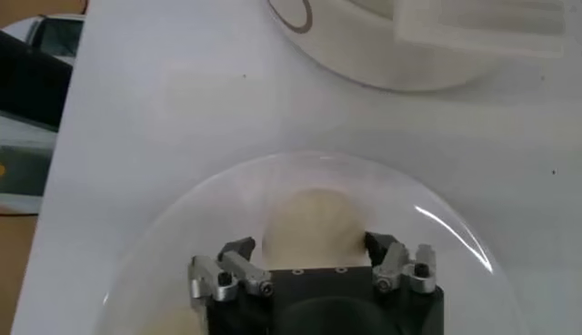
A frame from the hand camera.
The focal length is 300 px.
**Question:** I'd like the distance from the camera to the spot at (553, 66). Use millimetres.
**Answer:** 307 mm, roughly.

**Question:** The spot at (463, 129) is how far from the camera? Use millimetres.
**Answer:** It's roughly 288 mm from the lens.

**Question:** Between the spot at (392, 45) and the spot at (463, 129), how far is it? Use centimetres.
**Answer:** Best guess: 12.7 cm.

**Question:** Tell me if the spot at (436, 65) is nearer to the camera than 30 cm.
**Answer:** Yes.

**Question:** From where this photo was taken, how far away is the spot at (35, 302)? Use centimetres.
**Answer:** Its depth is about 22.7 cm.

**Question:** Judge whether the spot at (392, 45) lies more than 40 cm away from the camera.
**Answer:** No.

